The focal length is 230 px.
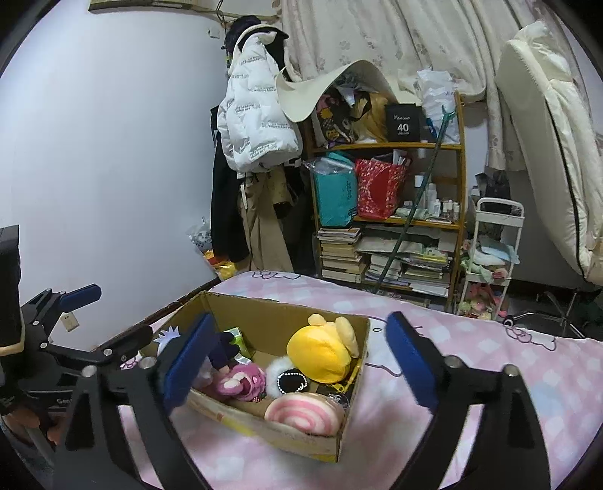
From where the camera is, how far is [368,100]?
813 millimetres

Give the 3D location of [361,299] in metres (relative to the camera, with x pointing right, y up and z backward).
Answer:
(0.126, -0.102, -0.462)

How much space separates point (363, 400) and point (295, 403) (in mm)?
112

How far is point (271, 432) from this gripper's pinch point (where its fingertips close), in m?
0.126

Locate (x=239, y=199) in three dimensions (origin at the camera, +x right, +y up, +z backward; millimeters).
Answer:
(-293, 244, -1077)

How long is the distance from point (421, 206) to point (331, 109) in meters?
0.581

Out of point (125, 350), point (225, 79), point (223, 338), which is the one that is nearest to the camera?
point (125, 350)

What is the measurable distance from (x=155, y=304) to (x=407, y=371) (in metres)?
1.339

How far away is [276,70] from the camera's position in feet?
2.751

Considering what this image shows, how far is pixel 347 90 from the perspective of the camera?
2.651ft

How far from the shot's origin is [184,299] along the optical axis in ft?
4.007

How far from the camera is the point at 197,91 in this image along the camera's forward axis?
1.042 m

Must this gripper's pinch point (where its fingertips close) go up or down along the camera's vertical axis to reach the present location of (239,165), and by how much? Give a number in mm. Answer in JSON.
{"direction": "up", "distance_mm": 361}

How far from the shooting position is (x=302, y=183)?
49.16 inches

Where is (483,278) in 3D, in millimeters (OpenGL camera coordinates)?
(660, -102, -640)

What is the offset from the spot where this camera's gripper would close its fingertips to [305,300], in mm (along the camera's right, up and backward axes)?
(10, -69, -354)

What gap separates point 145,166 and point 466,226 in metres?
1.528

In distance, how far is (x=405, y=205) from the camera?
1001mm

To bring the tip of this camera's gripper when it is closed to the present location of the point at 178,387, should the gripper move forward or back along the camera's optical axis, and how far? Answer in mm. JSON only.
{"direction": "back", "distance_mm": 64}

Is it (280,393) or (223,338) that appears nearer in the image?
(280,393)

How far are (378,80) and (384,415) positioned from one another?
107.7 cm

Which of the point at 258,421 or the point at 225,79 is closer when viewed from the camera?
the point at 258,421

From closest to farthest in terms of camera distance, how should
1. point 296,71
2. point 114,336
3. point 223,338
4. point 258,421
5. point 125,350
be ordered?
point 125,350, point 258,421, point 223,338, point 114,336, point 296,71

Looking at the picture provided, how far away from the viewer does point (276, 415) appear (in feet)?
0.625

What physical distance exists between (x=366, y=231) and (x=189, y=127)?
3.651ft

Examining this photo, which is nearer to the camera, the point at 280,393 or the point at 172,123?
the point at 280,393

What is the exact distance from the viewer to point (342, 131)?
3.066ft
